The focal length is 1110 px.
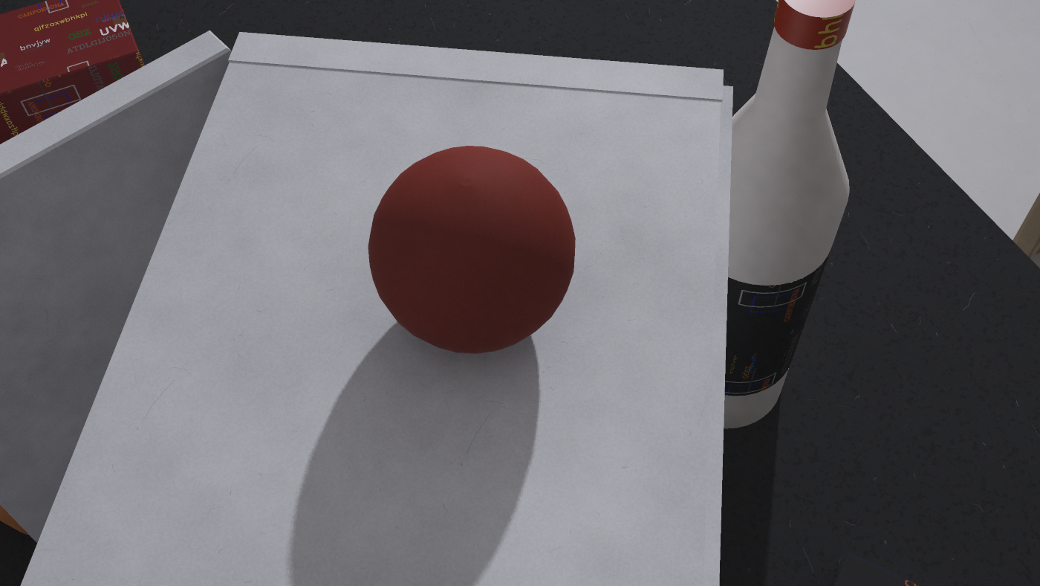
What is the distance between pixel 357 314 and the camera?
32.7cm

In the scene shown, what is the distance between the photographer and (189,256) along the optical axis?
34.1 cm

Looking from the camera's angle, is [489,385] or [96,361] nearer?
[489,385]

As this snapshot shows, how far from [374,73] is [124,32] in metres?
0.25

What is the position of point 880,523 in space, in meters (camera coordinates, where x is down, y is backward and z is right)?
(0.132, -0.636, 0.207)

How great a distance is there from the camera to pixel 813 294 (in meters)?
0.58

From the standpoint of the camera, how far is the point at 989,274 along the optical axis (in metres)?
0.73

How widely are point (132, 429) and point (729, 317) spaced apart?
34.8 centimetres

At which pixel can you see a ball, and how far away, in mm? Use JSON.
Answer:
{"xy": [472, 249], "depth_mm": 276}

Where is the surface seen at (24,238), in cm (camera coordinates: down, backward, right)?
(-1.9, -38.4, -17.2)

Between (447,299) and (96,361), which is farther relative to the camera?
(96,361)

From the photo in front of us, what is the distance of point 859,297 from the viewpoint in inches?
28.57

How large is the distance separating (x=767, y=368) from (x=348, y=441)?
14.45 inches

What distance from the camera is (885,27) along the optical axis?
205.4 centimetres

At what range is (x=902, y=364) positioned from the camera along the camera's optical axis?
69.6 cm

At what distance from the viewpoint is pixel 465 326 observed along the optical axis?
285mm

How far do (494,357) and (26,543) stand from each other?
44.1 cm

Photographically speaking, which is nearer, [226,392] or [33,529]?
[226,392]
